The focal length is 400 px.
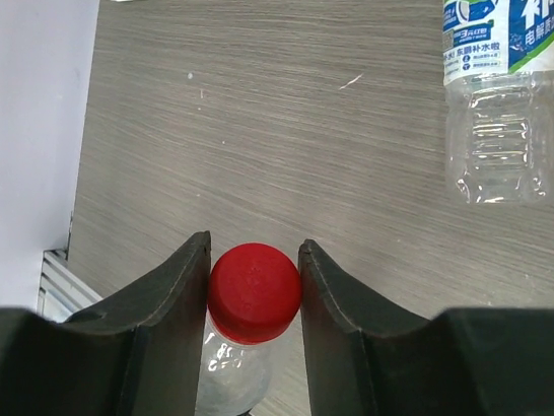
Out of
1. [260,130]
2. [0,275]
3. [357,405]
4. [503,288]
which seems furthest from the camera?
[0,275]

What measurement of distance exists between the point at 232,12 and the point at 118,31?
211 mm

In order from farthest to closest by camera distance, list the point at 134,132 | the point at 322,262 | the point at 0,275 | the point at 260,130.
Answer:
the point at 0,275, the point at 134,132, the point at 260,130, the point at 322,262

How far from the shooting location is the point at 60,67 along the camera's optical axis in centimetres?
60.3

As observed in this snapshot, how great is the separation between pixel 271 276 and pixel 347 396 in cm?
6.7

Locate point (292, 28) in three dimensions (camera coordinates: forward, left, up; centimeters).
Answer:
(38.5, -1.5, 17.6)

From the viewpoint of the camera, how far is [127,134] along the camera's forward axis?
542 millimetres

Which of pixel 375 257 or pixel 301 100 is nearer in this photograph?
pixel 375 257

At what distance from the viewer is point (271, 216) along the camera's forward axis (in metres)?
0.416

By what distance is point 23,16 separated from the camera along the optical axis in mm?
542

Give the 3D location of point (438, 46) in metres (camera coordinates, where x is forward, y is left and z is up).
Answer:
(0.314, -0.128, 0.128)

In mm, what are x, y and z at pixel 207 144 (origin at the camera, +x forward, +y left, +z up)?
(459, 81, 74)

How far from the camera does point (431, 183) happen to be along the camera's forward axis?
1.066 feet

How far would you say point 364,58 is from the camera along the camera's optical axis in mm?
347

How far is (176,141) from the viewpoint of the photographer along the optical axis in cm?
48.8

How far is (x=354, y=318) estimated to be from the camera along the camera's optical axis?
76mm

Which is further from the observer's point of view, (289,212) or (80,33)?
(80,33)

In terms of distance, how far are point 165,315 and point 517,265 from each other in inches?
11.62

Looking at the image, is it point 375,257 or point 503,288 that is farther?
point 375,257

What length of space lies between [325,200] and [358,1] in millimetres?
180

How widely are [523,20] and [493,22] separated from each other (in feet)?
0.048

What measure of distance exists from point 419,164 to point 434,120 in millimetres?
37

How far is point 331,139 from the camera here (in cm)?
37.1
